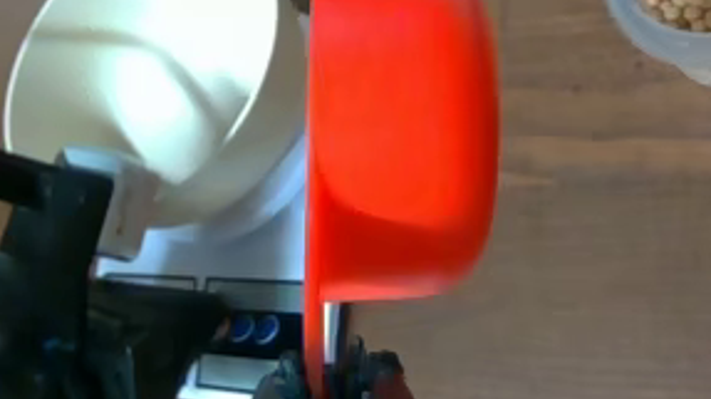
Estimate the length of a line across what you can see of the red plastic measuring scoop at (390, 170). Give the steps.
Actual span ≈ 2.2 cm
Endpoints: (309, 169), (495, 172)
Apparent span = √((495 − 309)² + (172 − 169)²) = 186 px
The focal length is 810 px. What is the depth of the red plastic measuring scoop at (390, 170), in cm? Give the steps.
Distance = focal length × actual span / apparent span = 810 × 2.2 / 186 = 9.6 cm
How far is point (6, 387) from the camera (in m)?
0.289
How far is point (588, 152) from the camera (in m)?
0.371
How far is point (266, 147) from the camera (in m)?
0.371
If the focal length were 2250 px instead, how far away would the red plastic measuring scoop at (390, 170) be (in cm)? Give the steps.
Distance = focal length × actual span / apparent span = 2250 × 2.2 / 186 = 26.6 cm
